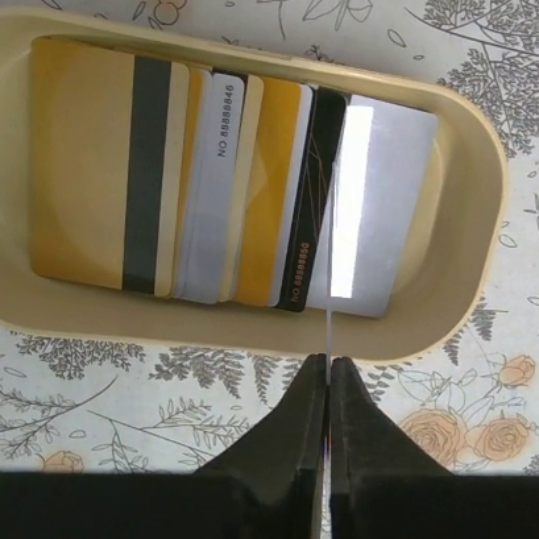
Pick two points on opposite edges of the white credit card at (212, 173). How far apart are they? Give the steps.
True size ~ 8.4 cm
Edges: (197, 300), (224, 74)
Apparent size = sqrt((224 - 197)**2 + (300 - 74)**2) = 228 px
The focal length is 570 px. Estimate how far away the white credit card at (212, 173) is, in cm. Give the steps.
Distance from the camera = focal length * true size / apparent size = 570 * 8.4 / 228 = 21.0 cm
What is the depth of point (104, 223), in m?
0.210
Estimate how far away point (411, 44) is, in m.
0.216
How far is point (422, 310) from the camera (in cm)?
23.0
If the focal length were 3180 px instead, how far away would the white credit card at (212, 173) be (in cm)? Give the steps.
Distance from the camera = focal length * true size / apparent size = 3180 * 8.4 / 228 = 117.2 cm
